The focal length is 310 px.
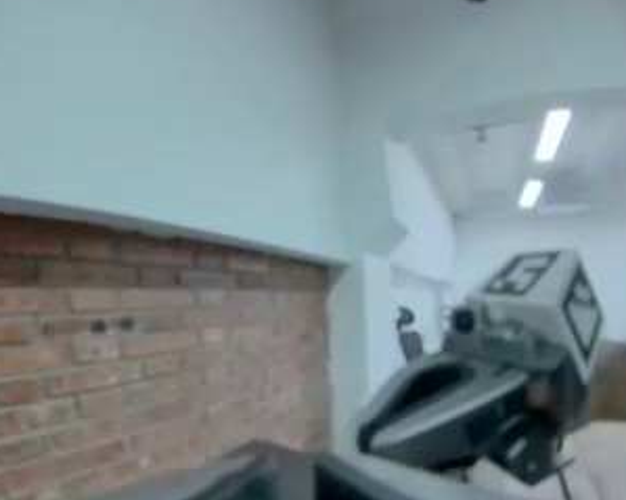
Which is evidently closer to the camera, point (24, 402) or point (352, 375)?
point (24, 402)

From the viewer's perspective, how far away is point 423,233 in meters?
3.14

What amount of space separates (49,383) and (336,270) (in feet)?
3.97

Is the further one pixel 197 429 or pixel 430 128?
pixel 430 128

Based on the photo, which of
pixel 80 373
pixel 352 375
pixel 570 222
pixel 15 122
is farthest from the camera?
pixel 570 222

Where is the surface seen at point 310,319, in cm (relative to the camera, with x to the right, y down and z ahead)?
(-0.7, 29.3, 131.6)

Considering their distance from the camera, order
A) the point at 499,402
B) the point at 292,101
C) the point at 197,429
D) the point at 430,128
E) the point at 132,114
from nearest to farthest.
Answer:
1. the point at 499,402
2. the point at 132,114
3. the point at 197,429
4. the point at 292,101
5. the point at 430,128

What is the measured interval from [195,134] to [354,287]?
37.79 inches

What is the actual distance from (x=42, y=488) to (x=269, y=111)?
3.883ft

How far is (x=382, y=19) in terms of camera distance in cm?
160.0

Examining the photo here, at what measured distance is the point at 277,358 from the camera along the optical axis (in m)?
1.08

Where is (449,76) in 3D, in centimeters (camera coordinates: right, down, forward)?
(65.3, -84.7, 141.4)

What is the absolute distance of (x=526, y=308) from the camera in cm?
18.4

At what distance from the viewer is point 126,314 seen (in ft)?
2.07

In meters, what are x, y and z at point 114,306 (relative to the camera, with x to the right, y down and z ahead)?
(-0.437, 0.115, 0.610)

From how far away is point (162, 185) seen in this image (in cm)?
63.3

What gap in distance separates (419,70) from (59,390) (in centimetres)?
185.5

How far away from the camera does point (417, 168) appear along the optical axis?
10.827 ft

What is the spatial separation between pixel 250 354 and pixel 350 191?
0.88 metres

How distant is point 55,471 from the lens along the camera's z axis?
16.03 inches

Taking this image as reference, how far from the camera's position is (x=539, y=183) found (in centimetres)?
408.0

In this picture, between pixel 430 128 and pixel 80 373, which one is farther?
pixel 430 128

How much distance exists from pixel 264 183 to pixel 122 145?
0.46 meters
